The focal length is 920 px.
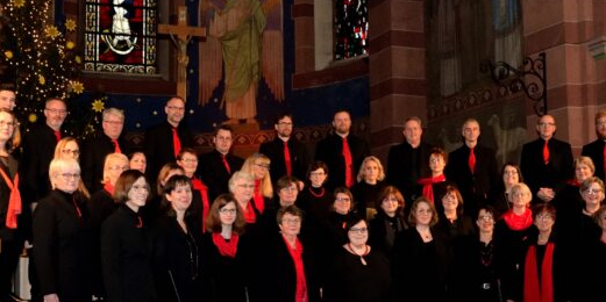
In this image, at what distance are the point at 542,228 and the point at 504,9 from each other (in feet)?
15.7

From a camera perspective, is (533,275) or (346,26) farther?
(346,26)

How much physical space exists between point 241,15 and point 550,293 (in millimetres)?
10293

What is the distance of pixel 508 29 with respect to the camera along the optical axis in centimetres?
1124

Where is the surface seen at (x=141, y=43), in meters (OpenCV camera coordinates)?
(-2.89, -1.92, 16.58)

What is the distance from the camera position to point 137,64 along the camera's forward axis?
54.0 feet

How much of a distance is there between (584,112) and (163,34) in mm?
8081

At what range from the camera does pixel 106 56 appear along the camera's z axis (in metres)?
16.3

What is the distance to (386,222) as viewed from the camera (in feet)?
24.9

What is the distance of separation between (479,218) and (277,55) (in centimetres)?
881

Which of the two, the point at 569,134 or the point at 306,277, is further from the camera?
the point at 569,134

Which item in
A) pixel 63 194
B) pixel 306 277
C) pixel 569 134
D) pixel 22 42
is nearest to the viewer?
pixel 63 194

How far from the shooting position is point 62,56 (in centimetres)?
1289

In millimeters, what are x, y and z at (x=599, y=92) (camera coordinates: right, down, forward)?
(3190, -631, 9994)

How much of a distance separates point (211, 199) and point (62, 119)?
1.58 metres

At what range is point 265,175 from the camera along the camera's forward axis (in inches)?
314

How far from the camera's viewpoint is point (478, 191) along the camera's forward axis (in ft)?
29.6

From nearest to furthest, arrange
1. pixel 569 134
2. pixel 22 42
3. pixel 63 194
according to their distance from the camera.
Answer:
pixel 63 194 → pixel 569 134 → pixel 22 42

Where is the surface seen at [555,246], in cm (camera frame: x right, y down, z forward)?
(196, 74, 716)

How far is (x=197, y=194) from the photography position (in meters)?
7.44

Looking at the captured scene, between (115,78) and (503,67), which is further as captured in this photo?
(115,78)

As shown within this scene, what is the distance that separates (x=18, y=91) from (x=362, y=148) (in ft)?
16.7

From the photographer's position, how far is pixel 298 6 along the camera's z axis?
1593cm
